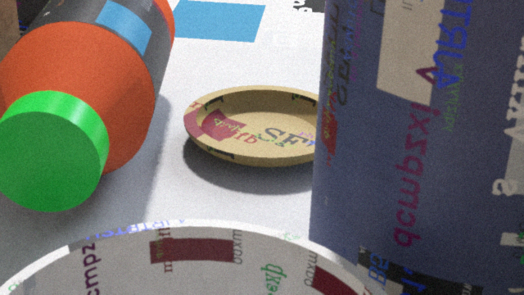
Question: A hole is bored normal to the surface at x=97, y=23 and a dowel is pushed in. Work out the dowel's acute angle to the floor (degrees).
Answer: 73°

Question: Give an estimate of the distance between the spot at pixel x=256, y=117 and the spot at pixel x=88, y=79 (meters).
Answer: 0.082 metres

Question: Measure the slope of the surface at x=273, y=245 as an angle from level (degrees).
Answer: 88°

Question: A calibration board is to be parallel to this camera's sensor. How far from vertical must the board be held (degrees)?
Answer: 28°

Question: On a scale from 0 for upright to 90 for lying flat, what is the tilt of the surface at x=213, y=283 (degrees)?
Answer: 16°

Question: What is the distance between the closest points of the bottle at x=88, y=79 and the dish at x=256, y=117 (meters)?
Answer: 0.011 metres

